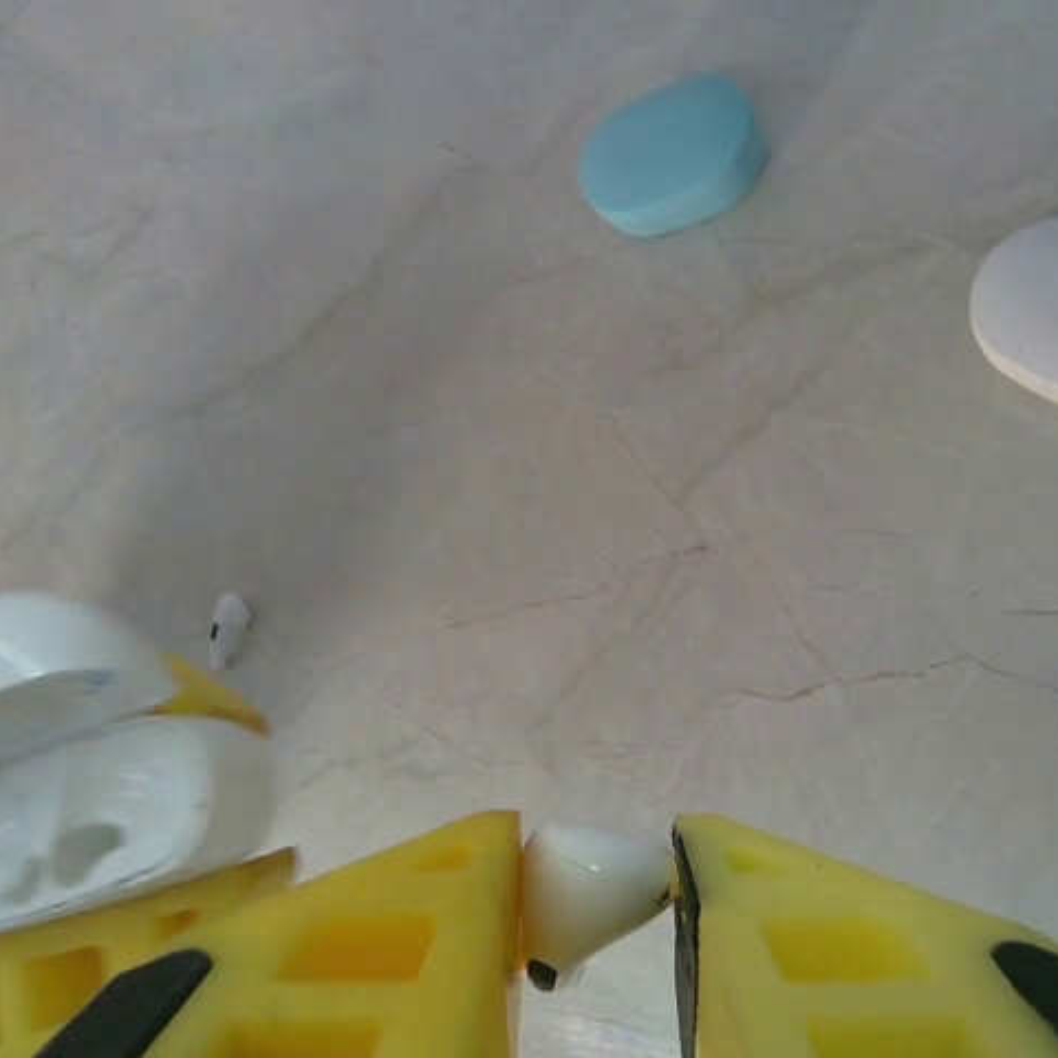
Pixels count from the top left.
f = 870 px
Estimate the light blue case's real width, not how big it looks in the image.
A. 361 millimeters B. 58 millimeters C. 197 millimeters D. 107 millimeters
B. 58 millimeters
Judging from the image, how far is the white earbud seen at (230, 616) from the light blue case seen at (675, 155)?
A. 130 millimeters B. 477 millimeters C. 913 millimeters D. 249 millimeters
D. 249 millimeters
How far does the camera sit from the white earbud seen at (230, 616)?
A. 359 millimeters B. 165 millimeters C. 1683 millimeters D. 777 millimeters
A. 359 millimeters
